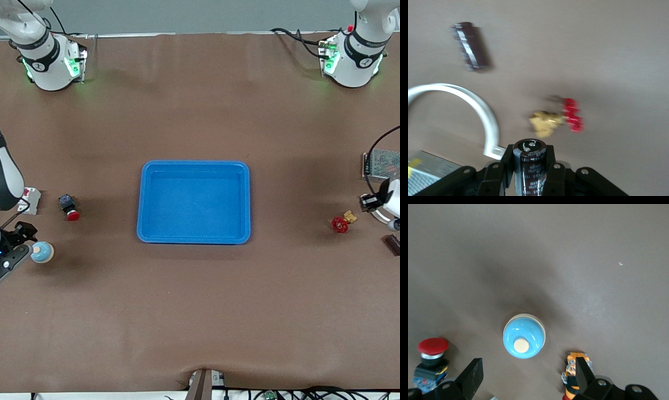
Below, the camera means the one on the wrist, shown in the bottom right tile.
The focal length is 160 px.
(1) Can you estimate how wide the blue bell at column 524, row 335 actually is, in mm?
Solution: 59 millimeters
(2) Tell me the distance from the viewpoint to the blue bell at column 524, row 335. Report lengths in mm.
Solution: 206 millimeters
